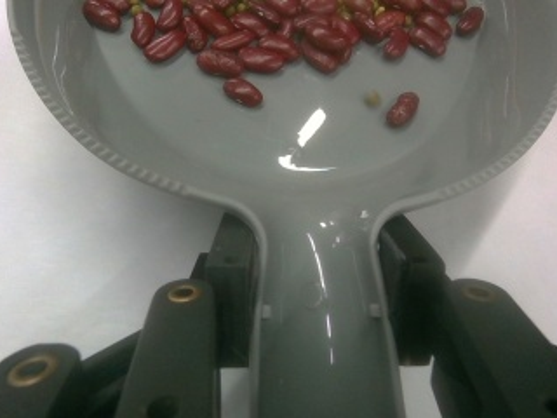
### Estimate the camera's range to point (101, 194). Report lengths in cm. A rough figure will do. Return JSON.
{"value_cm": 14}

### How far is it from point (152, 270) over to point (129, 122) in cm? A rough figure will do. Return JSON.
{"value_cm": 5}

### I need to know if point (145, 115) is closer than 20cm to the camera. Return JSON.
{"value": true}

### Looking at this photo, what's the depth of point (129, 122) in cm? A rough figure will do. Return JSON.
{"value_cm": 11}

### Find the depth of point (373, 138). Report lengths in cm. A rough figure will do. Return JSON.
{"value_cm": 13}

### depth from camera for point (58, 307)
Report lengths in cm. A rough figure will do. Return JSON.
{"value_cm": 12}

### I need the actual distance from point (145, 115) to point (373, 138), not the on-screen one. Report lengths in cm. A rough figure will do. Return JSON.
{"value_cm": 7}

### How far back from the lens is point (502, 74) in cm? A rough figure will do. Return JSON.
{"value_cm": 12}

